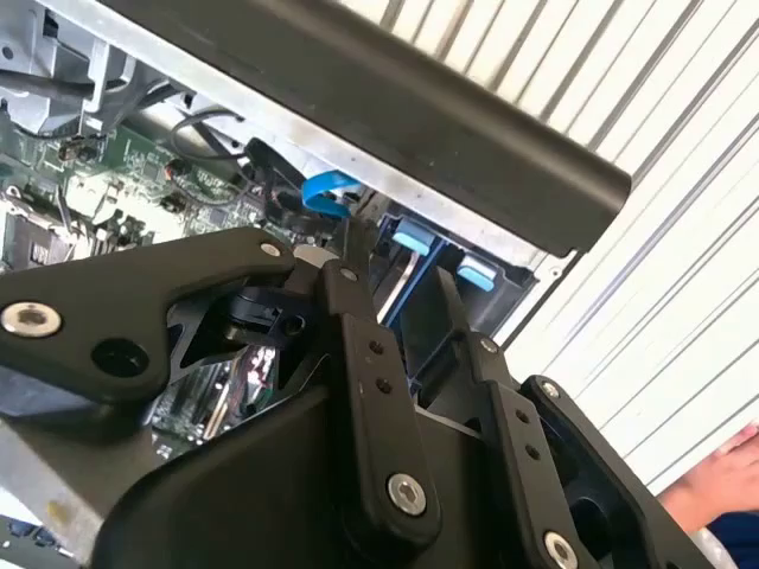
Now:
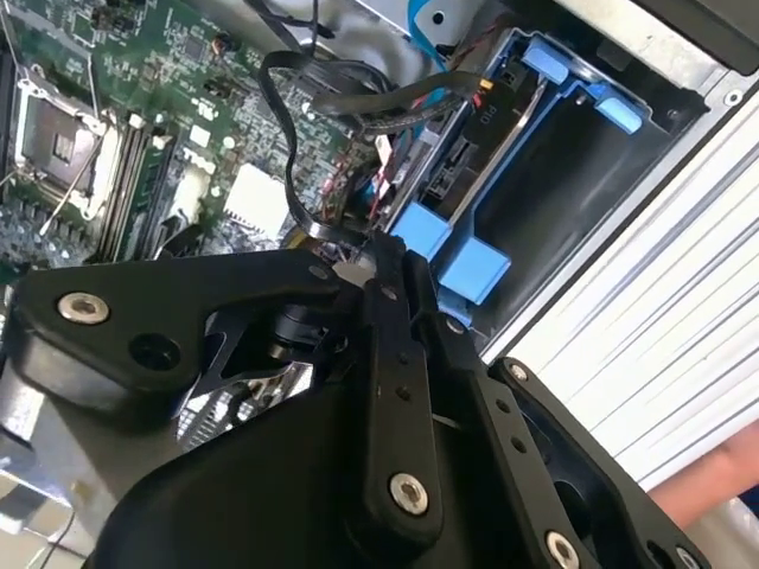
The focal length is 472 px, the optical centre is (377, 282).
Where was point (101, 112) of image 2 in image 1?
[71, 224]
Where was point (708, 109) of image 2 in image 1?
[538, 280]
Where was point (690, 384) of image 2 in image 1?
[629, 438]
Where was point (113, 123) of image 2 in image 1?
[83, 233]
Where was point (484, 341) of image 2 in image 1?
hidden
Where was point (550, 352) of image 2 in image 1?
hidden
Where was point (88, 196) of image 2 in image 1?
hidden
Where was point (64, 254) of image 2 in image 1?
hidden
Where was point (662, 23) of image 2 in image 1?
[489, 221]
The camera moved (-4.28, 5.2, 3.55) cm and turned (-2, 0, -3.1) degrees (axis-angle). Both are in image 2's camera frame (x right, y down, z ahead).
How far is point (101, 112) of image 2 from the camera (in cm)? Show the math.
Same point in image 1: (71, 224)
Lens distortion: small
Corrected for the turn = (71, 224) rotated by (2, 0, 3.1) degrees = (73, 191)
Disparity in y = 191 - 112 = 79 px
Pixels from centre = 191 - 282 = -91 px
Depth = (focal length * move down - pixels from centre * move ahead) / disparity = (472 * 5.2 - (-91) * 3.55) / 79 = (2454.4 - (-323.05)) / 79 = 2777.45 / 79 = 35.2 cm
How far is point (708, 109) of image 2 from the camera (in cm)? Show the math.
Same point in image 1: (538, 280)
Lens distortion: small
Corrected for the turn = (538, 280) rotated by (2, 0, 3.1) degrees = (538, 272)
Disparity in x = 538 - 708 = -170 px
Pixels from centre = 538 - 377 = 161 px
Depth = (focal length * move right - pixels from centre * move ahead) / disparity = (472 * (-4.28) - 161 * 3.55) / (-170) = (-2020.16 - 571.55) / (-170) = -2591.71 / (-170) = 15.2 cm
